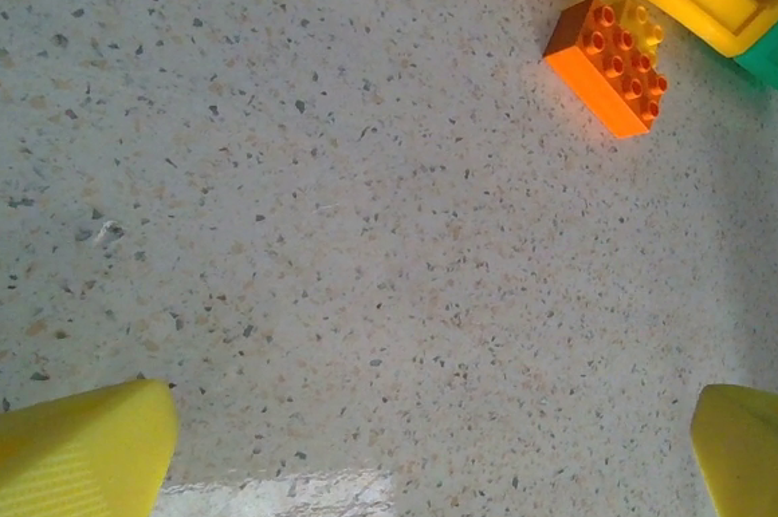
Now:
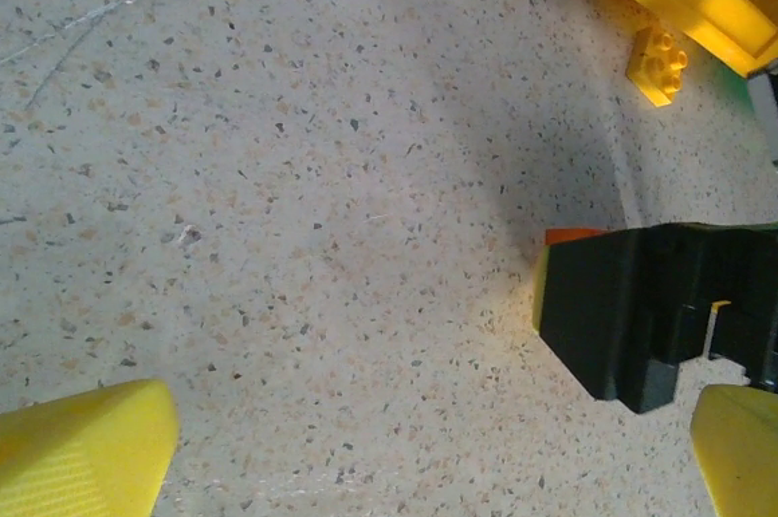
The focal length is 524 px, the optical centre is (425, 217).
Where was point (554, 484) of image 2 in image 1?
[529, 482]
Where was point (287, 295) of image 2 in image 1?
[227, 294]
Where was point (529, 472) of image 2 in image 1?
[501, 471]
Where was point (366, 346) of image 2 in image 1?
[319, 346]
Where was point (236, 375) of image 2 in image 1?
[170, 385]
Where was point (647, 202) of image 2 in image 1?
[623, 185]
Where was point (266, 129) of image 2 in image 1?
[198, 112]
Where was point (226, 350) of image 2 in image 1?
[157, 357]
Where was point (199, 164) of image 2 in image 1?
[119, 152]
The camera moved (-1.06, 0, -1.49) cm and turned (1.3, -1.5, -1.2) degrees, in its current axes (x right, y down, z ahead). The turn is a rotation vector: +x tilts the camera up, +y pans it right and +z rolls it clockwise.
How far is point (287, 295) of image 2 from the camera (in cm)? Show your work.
In image 1: (227, 294)
Lens distortion: small
Corrected for the turn = (227, 294) rotated by (-1.3, 1.5, 1.2) degrees = (240, 301)
Disparity in x = 240 - 287 = -47 px
Pixels from centre = 240 - 425 = -185 px
Depth = (focal length · move right - pixels from centre · move ahead) / disparity = (524 · (-1.06) - (-185) · (-1.49)) / (-47) = (-555.44 - 275.65) / (-47) = -831.09 / (-47) = 17.7 cm
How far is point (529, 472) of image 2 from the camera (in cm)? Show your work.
In image 1: (501, 471)
Lens distortion: small
Corrected for the turn = (501, 471) rotated by (-1.3, 1.5, 1.2) degrees = (510, 489)
Disparity in x = 510 - 529 = -19 px
Pixels from centre = 510 - 425 = 85 px
Depth = (focal length · move right - pixels from centre · move ahead) / disparity = (524 · (-1.06) - 85 · (-1.49)) / (-19) = (-555.44 - (-126.65)) / (-19) = -428.79 / (-19) = 22.6 cm
